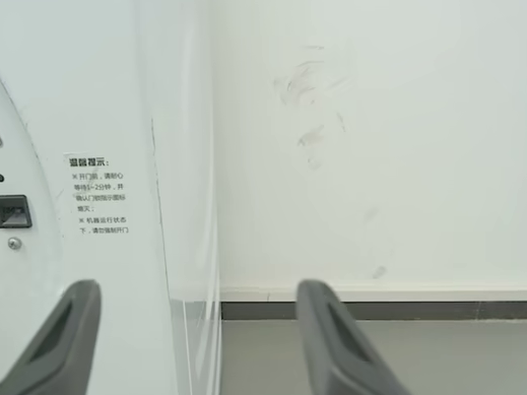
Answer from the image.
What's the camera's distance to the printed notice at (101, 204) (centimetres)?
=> 28.9 centimetres.
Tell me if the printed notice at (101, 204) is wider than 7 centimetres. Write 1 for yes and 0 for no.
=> 0
